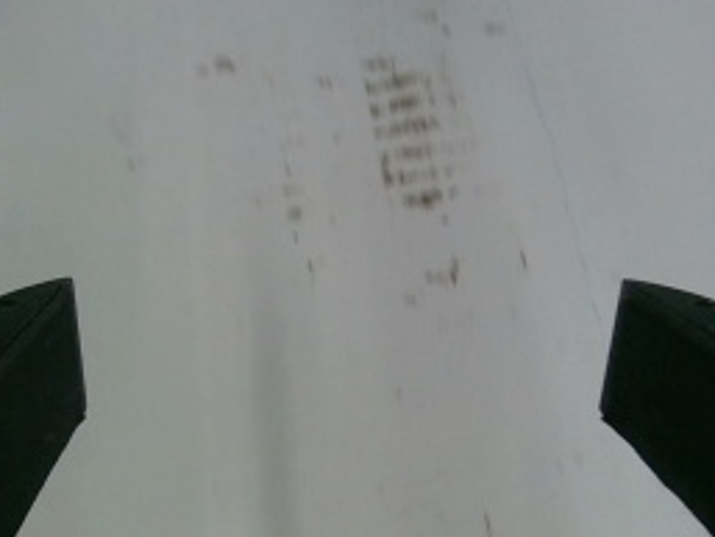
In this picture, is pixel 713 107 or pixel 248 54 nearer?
pixel 248 54

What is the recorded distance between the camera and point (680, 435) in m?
0.087

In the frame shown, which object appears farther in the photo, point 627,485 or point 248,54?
point 248,54

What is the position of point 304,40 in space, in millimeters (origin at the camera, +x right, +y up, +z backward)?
(-24, 102, -269)

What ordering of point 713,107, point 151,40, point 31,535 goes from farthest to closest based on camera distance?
point 713,107 > point 151,40 > point 31,535

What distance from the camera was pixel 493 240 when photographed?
0.843ft

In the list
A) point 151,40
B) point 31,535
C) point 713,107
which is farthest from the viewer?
point 713,107

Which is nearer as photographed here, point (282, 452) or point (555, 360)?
point (282, 452)

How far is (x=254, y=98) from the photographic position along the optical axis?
10.06 inches

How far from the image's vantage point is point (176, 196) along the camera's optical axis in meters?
0.236

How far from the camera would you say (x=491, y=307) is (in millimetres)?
248

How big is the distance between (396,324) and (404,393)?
0.027 m

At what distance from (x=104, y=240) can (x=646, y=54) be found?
26.1 cm

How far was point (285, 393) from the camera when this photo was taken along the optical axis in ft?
0.729

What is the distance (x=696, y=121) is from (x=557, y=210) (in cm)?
8.6

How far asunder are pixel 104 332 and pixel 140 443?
0.043m

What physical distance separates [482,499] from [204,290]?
0.421ft

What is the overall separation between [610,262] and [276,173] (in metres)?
0.143

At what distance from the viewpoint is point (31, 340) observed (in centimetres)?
7.5

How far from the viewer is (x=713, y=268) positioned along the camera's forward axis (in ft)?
0.894

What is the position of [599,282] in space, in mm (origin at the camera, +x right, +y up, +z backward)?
(98, -6, -261)

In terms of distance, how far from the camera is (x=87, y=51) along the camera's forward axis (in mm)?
247

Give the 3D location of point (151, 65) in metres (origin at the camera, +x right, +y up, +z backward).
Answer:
(-0.088, 0.087, -0.251)
